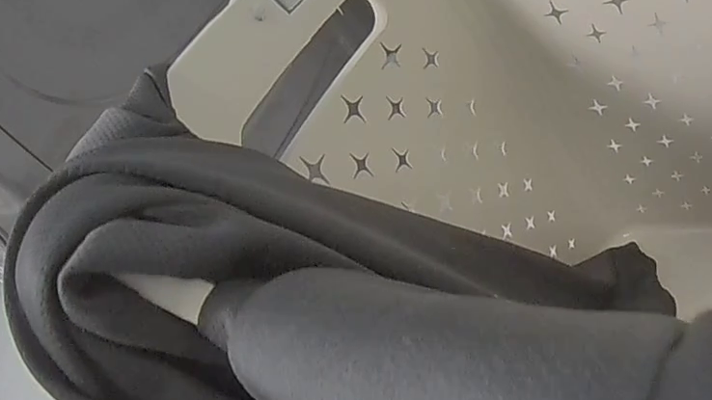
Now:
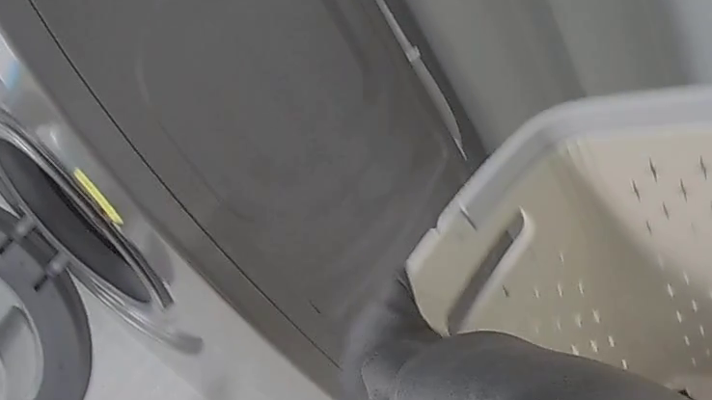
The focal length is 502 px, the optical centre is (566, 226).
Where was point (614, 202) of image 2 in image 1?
out of view
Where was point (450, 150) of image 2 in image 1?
hidden
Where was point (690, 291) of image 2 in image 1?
[625, 104]
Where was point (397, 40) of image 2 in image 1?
out of view
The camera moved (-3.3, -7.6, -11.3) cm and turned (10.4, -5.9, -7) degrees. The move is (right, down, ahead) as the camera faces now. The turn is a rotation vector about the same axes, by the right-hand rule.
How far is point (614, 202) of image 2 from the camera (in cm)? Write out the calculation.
In image 1: out of view, so can't triangulate
Depth ≈ 41.9 cm
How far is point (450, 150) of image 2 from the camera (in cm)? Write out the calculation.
In image 1: hidden, so can't triangulate
Depth ≈ 68.4 cm
